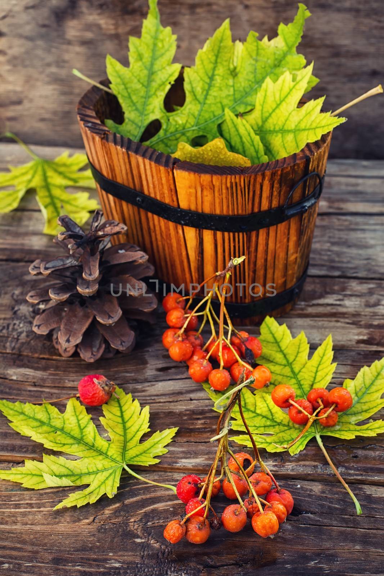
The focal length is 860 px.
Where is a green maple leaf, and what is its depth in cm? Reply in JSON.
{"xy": [287, 116], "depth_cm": 42.5}
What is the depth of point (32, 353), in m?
0.454
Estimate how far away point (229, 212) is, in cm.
41.2
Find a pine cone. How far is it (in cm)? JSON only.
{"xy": [92, 291], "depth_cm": 41.9}
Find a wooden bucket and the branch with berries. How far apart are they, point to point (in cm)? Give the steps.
Wooden bucket: pixel (214, 197), depth ≈ 40.8 cm
Branch with berries: pixel (231, 488), depth ≈ 36.3 cm
Offset across the image ≈ 12.8 cm
Depth offset = 40.8 − 36.3 = 4.5 cm
Distance = √(offset across the image² + depth offset²) = √(12.8² + 4.5²) = 13.6 cm
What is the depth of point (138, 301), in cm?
44.6
